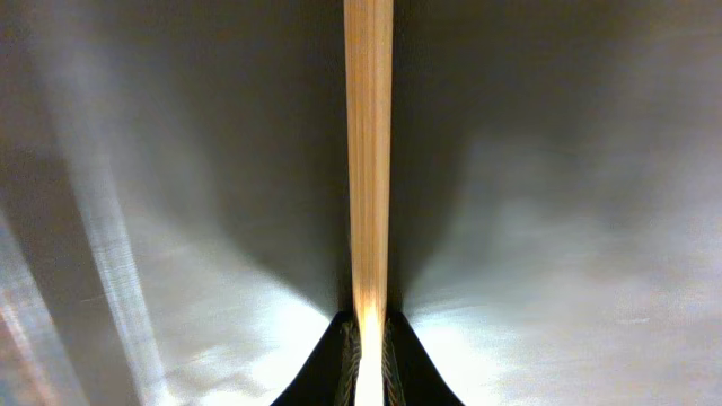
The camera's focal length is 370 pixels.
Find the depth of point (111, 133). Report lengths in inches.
Roughly 2.9 in.

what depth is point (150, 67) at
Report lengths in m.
Roughly 0.069 m.

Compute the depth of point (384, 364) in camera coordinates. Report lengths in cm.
Roughly 8.5 cm.

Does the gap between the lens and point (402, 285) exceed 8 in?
No.

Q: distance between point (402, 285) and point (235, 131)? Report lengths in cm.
Roughly 5.3 cm.

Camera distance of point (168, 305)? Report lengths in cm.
Roughly 9.7 cm.

